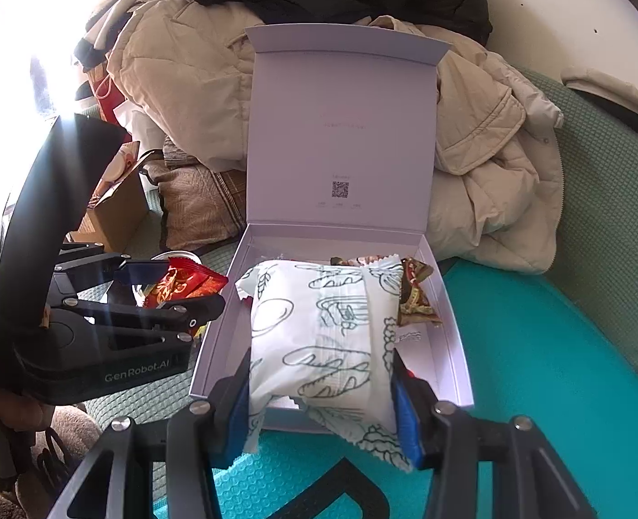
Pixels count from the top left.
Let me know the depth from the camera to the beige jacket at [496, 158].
~13.4 inches
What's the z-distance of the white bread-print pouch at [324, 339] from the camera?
~3.9 inches
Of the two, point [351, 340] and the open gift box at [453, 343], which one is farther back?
the open gift box at [453, 343]
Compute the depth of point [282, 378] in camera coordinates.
~3.6 inches
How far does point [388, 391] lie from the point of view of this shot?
~3.7 inches
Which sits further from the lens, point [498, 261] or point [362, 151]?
point [498, 261]
